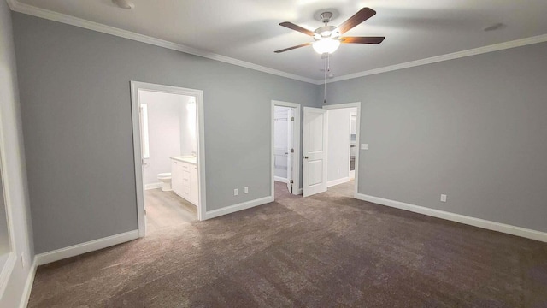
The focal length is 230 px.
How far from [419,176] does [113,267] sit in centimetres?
466

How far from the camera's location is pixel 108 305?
196 centimetres

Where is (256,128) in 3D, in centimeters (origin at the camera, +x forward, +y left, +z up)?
(438, 31, 47)

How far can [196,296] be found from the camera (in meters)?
2.07

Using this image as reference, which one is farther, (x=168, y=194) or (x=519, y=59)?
(x=168, y=194)

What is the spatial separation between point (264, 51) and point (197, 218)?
2855mm

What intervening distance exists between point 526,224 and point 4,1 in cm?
636

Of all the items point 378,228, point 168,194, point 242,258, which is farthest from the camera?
point 168,194

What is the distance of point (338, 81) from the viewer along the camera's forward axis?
5.19 meters

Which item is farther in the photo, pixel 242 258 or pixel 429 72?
pixel 429 72

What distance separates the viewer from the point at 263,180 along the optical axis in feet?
15.1

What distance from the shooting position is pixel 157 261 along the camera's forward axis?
2.62m

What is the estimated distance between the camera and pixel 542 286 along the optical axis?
222 cm

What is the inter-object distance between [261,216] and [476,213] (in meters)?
3.34

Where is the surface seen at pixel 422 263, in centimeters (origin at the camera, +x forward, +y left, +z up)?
(259, -165, -121)

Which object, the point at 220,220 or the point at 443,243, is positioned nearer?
the point at 443,243

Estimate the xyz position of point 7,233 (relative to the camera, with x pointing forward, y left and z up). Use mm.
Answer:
(1705, 1939, -576)

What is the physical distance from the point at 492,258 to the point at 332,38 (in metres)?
3.06

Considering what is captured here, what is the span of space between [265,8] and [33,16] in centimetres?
233

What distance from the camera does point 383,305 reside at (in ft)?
6.44

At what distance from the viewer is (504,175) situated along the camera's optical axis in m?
3.33

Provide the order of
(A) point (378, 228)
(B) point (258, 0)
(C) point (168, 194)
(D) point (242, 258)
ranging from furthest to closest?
(C) point (168, 194) > (A) point (378, 228) > (D) point (242, 258) > (B) point (258, 0)

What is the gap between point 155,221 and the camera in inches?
149
